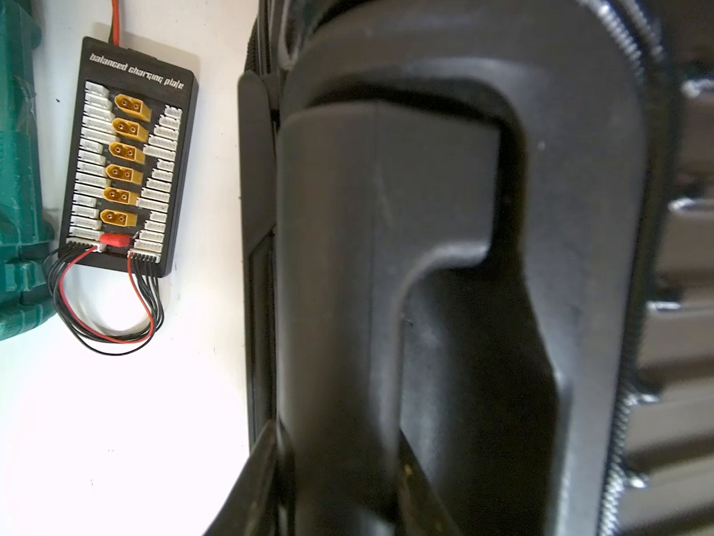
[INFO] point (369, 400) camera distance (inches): 2.5
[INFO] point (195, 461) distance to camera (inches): 9.9
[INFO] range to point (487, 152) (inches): 2.5
